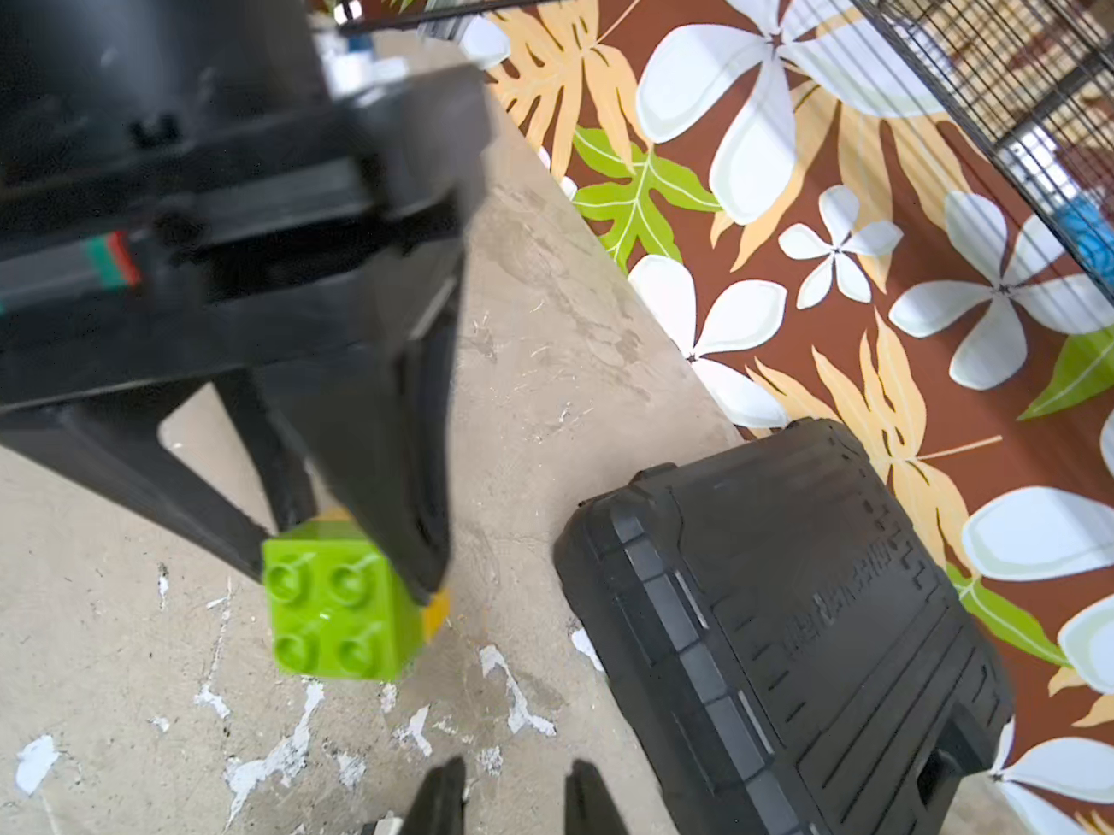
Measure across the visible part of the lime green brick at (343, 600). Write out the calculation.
Real size ~ 3.2 cm
Edge pixels: (268, 600), (413, 600)
Size in the image = 413 - 268 = 145 px
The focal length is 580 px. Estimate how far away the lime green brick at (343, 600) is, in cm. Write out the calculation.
Depth = focal length * real size / size in the image = 580 * 3.2 / 145 = 12.8 cm
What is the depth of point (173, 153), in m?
0.070
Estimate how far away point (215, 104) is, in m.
0.078
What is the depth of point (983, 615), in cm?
54.4
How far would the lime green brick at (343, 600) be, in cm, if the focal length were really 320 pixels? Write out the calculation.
Depth = focal length * real size / size in the image = 320 * 3.2 / 145 = 7.1 cm
